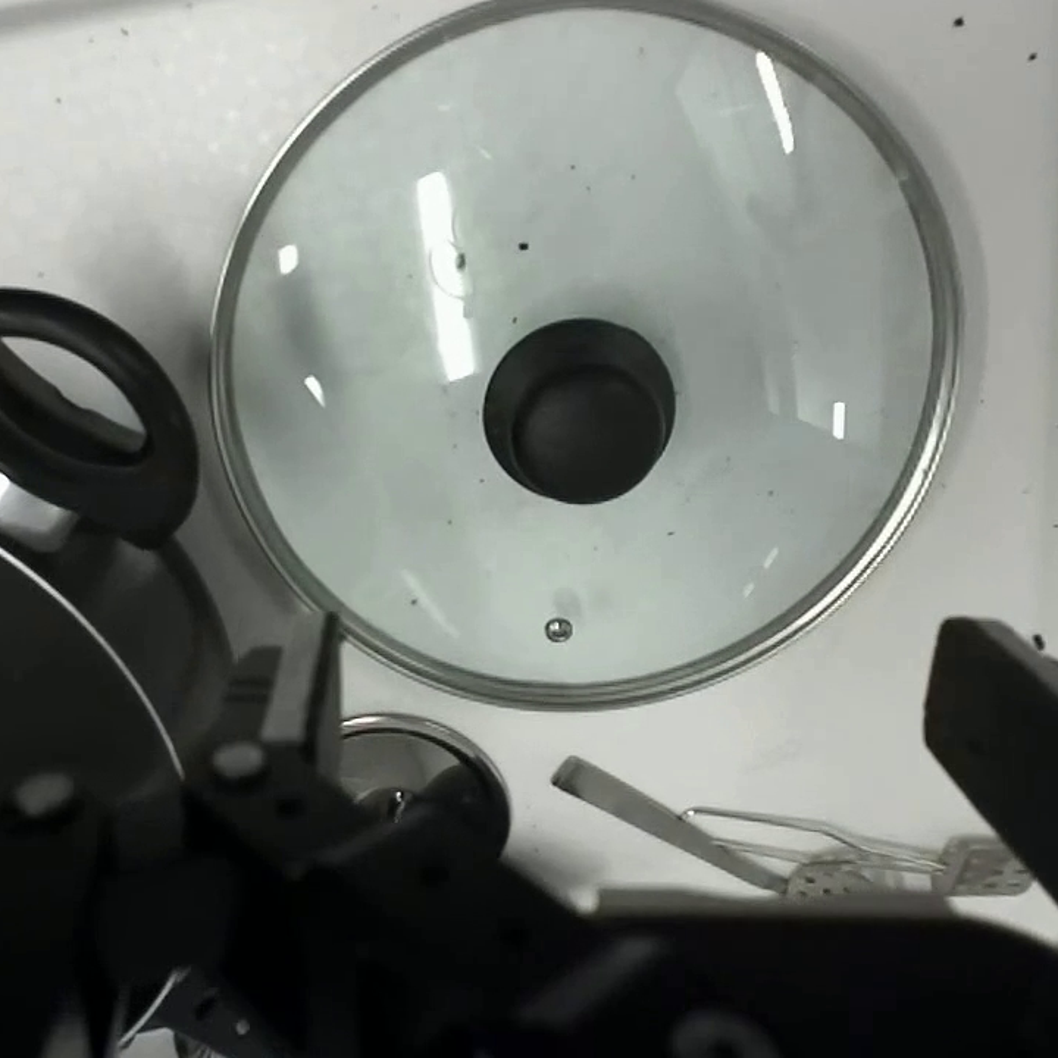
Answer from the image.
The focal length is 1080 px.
With fingers that open to 100 mm, is the black knob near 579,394 narrow enough for the gripper to close around it? Yes or no?
Answer: Yes.
How far should the black knob near 579,394 move left/right, up/down and forward/back, in the camera's frame, to reach where the lid near 592,299 is? Answer in mm.
Answer: 8 mm to the right, 35 mm up and 26 mm forward.
